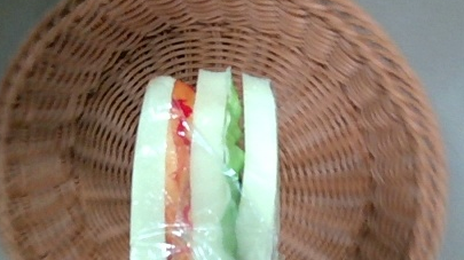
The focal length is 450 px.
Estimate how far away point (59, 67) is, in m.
0.283
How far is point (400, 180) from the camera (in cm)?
27.7
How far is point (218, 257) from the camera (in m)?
0.117
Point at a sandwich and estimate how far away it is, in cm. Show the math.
Position in the image: (201, 241)
Edge pixels: (130, 246), (276, 246)
Size in pixels = 276 - 130 = 146 px
Physical size ~ 3.9 cm
Depth = focal length * physical size / size in pixels = 450 * 3.9 / 146 = 12.0 cm
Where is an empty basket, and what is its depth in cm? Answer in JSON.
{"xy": [359, 103], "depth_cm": 28.7}
